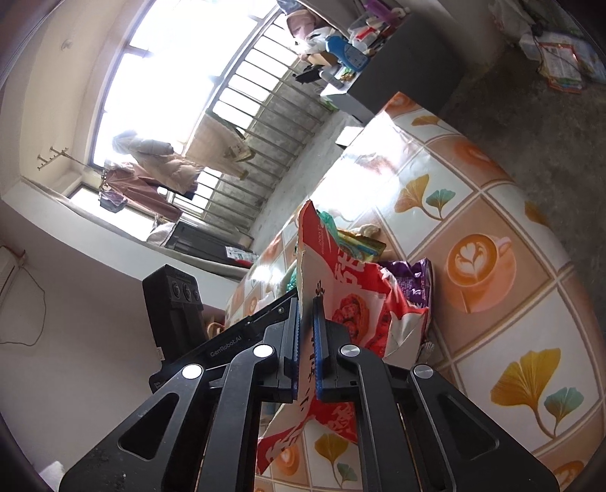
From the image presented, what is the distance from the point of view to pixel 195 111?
185.8 cm

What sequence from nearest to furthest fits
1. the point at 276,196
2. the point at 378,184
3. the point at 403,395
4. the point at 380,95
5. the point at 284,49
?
the point at 403,395
the point at 378,184
the point at 380,95
the point at 284,49
the point at 276,196

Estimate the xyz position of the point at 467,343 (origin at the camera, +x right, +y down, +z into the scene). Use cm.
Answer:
(11.3, 6.8, 13.1)

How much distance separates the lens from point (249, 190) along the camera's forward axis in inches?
99.98

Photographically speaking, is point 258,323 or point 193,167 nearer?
point 258,323

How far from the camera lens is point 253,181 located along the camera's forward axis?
246.9cm

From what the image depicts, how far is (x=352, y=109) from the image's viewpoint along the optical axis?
0.939 m

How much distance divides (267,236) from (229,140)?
1019 mm

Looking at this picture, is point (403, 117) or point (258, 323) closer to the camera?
point (258, 323)

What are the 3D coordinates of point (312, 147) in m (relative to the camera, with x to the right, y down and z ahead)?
(0.025, -0.938, 2.042)

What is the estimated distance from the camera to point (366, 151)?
0.334 m

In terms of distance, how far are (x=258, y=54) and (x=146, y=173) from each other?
1.460 m

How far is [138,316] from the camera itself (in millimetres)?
1053

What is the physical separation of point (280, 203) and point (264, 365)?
2197 millimetres

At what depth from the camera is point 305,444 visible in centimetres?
21.4

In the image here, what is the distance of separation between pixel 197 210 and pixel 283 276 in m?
2.553

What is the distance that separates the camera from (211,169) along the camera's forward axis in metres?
2.270
